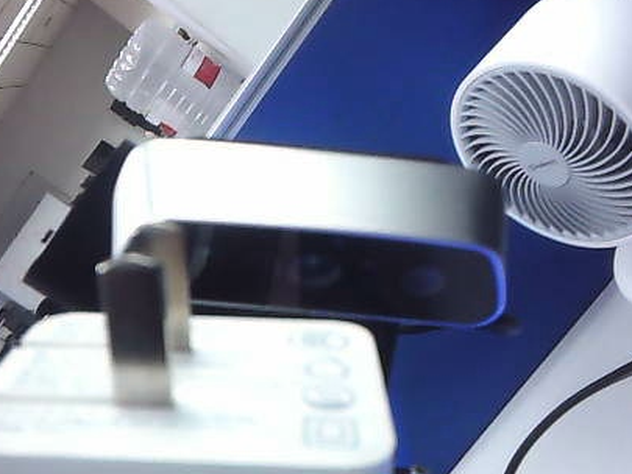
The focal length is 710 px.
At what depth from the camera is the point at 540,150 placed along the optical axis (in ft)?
1.90

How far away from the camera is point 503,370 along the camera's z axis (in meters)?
0.76

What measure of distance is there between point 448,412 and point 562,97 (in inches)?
14.17

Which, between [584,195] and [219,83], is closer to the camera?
[584,195]

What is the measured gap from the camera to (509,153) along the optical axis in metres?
0.61

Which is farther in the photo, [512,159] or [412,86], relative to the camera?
[412,86]

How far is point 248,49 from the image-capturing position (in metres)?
1.64

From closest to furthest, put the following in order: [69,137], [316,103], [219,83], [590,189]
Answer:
1. [590,189]
2. [316,103]
3. [219,83]
4. [69,137]

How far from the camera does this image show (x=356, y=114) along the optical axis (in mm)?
693

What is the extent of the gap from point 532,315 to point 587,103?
288mm

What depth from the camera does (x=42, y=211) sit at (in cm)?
603.2

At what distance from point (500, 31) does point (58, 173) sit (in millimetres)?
5864

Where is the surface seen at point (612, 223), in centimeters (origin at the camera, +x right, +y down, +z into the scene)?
(23.0, -1.0, 57.6)

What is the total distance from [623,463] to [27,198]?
608.9 centimetres

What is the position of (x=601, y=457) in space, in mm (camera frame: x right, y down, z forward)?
(240, 187, 613)

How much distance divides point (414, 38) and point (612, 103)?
23.5cm

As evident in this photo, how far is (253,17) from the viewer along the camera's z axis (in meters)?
1.62

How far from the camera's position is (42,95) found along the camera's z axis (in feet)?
19.47

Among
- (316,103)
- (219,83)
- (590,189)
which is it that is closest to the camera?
(590,189)

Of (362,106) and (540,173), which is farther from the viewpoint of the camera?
(362,106)

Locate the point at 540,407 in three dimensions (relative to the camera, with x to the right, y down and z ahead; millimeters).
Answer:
(221, 169, 715)

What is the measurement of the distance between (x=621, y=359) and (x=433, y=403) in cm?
18.5

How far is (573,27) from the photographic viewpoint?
21.19 inches
